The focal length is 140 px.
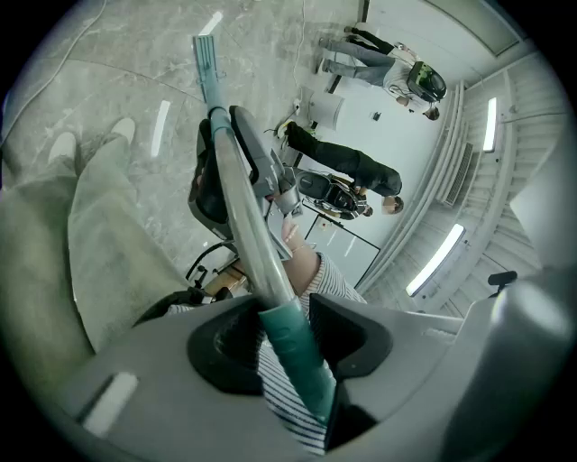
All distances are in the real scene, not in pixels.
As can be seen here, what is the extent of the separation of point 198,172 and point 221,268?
1928 mm

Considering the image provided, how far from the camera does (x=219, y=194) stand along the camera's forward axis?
0.140 m

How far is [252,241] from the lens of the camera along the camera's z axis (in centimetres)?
8.5

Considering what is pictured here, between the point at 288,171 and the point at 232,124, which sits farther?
the point at 288,171

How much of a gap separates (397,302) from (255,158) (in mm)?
3180

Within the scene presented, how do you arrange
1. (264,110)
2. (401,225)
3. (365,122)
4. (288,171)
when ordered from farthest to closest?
(401,225) → (365,122) → (264,110) → (288,171)

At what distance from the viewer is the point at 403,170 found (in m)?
2.150

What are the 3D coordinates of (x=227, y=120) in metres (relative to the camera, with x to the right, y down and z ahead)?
(-0.066, -0.118, 0.116)

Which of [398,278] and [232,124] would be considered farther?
[398,278]

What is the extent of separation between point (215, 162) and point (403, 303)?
312.6 centimetres

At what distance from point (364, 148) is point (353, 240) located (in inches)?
77.91

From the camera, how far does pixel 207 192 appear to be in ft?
0.435

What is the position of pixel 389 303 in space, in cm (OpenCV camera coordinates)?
(201.5, 148.8, 217.9)

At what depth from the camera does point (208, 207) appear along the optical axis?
0.136 m

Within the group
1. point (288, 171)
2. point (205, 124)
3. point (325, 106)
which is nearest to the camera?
point (205, 124)

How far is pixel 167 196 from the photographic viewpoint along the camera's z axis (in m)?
0.605

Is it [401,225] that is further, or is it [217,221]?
[401,225]

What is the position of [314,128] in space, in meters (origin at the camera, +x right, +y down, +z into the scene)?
(0.466, -1.868, 2.149)

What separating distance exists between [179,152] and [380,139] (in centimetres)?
311.0

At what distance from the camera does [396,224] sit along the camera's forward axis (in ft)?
8.401

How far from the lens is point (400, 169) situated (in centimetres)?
216.2

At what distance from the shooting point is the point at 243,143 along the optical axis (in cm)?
12.9

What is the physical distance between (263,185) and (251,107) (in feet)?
3.612
